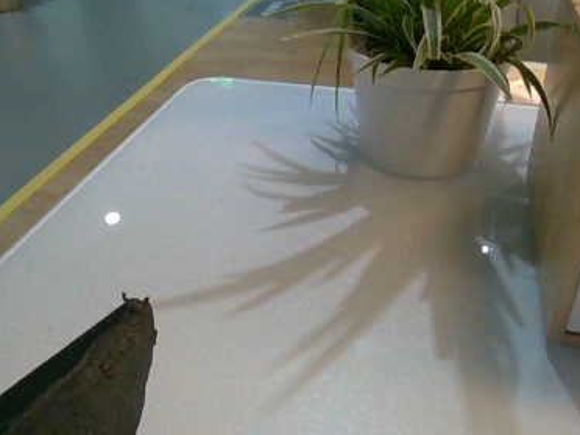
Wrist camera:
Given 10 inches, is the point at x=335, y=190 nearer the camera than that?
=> No
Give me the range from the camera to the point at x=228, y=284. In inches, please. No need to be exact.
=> 21 inches
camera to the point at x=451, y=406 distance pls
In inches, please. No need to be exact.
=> 16 inches
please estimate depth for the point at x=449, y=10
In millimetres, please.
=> 559 millimetres
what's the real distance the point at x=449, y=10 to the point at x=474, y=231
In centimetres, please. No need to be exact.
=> 21 centimetres
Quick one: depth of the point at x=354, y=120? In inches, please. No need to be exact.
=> 32 inches
